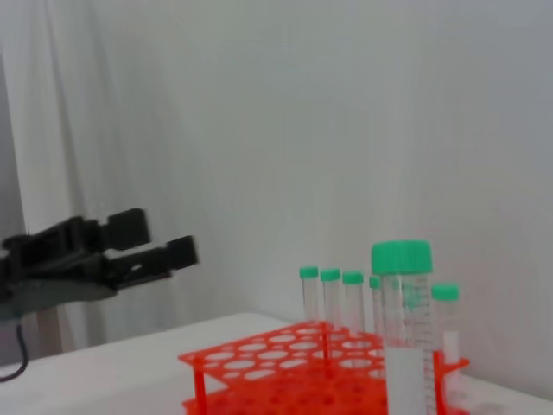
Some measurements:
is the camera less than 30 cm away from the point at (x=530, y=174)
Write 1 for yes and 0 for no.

0

